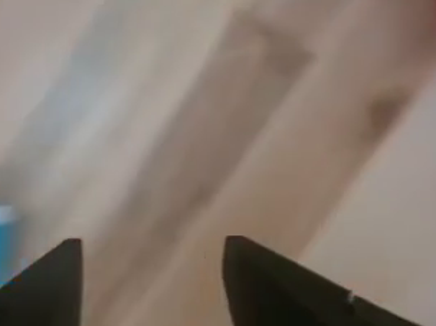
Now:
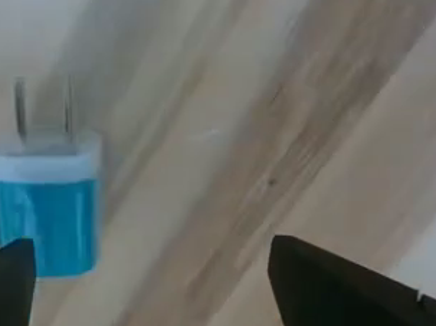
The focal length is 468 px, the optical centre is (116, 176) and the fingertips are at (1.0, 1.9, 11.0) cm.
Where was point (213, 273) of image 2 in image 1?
[112, 305]
